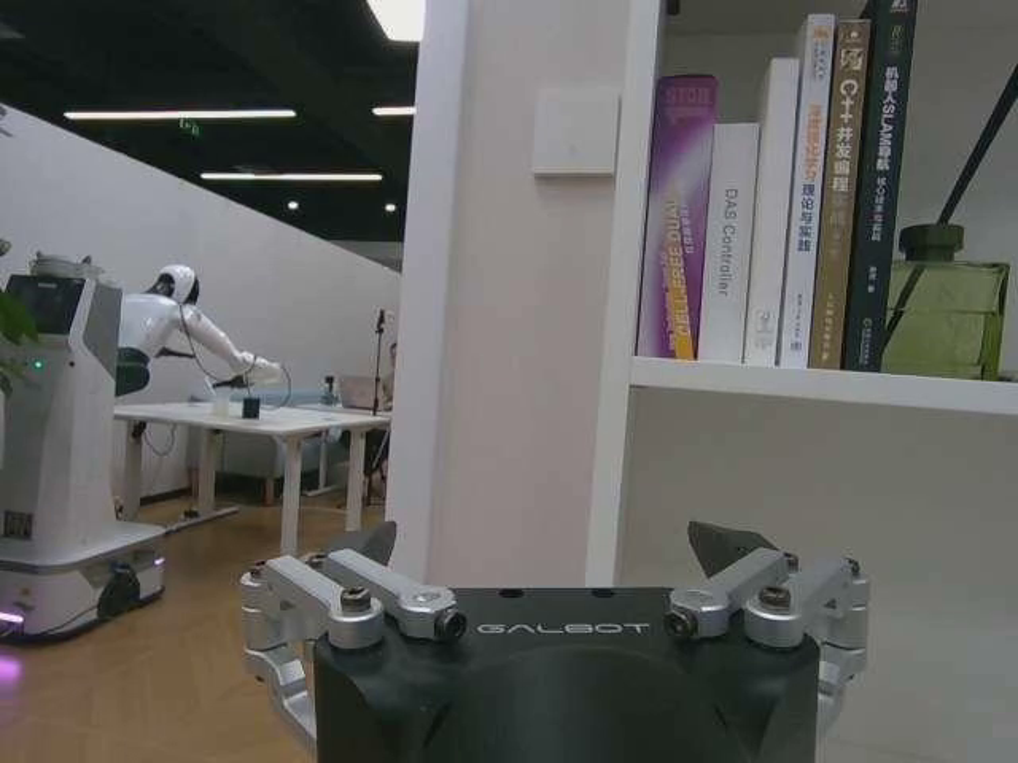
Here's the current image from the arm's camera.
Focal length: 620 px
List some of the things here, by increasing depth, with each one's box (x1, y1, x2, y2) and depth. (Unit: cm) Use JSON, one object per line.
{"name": "black book", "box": [843, 0, 918, 372], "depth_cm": 40.3}
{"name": "brown book", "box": [810, 19, 870, 369], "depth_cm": 40.3}
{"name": "white book", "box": [778, 14, 835, 369], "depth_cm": 40.7}
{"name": "white book", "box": [743, 57, 800, 366], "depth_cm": 41.3}
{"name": "white book", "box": [698, 122, 759, 362], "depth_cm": 42.7}
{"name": "purple book", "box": [636, 75, 717, 359], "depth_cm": 43.4}
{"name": "green glass bottle", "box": [881, 224, 1008, 380], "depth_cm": 44.7}
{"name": "white wall switch", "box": [533, 87, 619, 176], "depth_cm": 62.9}
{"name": "white mobile robot", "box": [0, 258, 280, 639], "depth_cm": 207.6}

